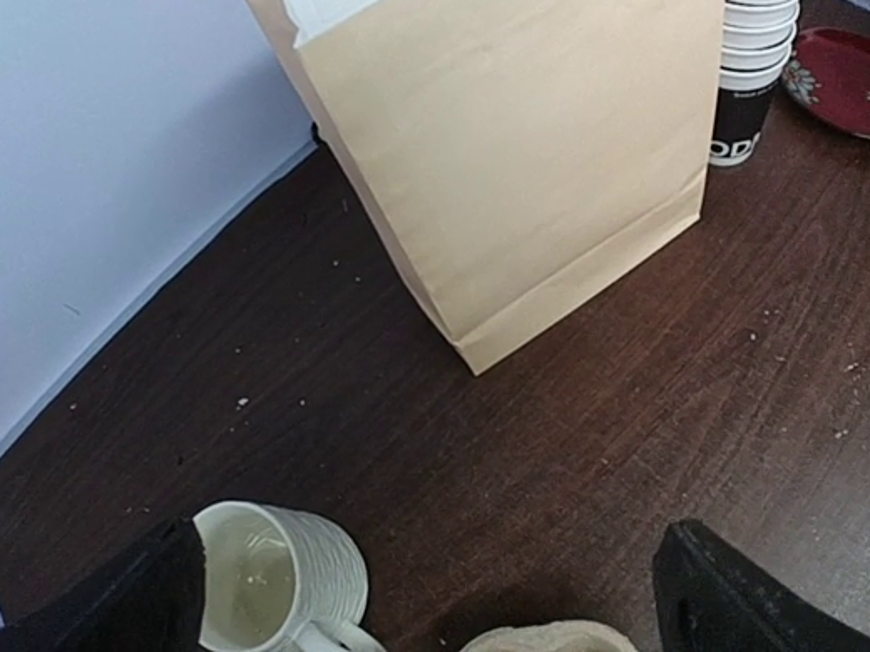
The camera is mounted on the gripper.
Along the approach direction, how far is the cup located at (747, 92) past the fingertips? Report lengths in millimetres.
About 292 millimetres.
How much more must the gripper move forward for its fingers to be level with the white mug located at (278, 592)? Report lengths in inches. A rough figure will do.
About 6 inches.
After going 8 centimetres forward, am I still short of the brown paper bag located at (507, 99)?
Yes.
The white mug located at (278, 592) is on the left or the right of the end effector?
Left.
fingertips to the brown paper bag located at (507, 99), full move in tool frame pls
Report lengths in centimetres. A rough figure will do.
Right by 3 centimetres; up by 6 centimetres; forward by 17 centimetres.
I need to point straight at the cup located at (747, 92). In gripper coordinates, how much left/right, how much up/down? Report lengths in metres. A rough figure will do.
Right by 0.22 metres; up by 0.06 metres.
